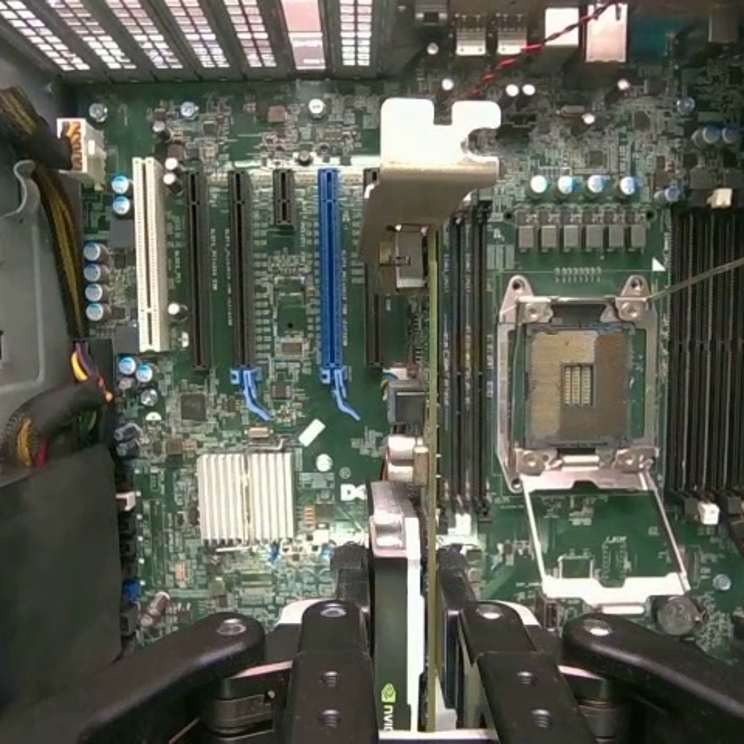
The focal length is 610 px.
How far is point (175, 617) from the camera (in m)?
0.297
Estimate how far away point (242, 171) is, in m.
0.277
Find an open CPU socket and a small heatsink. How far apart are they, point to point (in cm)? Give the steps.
Open CPU socket: pixel (571, 372), depth ≈ 28.8 cm
Small heatsink: pixel (247, 496), depth ≈ 28.8 cm
Difference in the image plane ≈ 16.4 cm
Depth difference = 28.8 − 28.8 = 0.0 cm
Distance = √(difference in the image plane² + depth difference²) = √(16.4² + 0.0²) = 16.4 cm
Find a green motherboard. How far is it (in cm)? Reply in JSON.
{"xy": [290, 309], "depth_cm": 28.6}
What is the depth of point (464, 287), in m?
0.284
